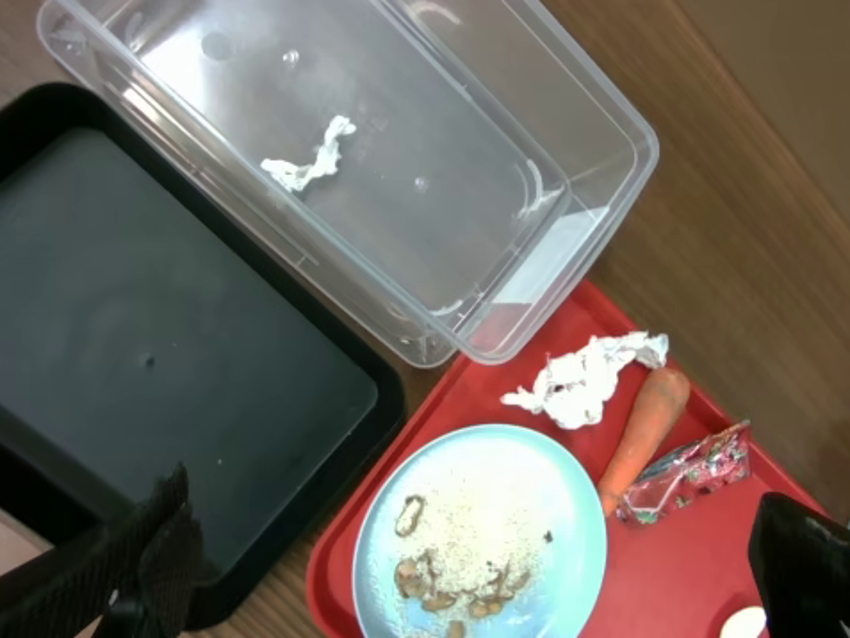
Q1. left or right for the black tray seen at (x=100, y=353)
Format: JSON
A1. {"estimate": "left"}

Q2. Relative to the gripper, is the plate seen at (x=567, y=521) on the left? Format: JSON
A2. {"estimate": false}

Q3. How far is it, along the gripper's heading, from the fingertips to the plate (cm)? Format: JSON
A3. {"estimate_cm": 24.8}

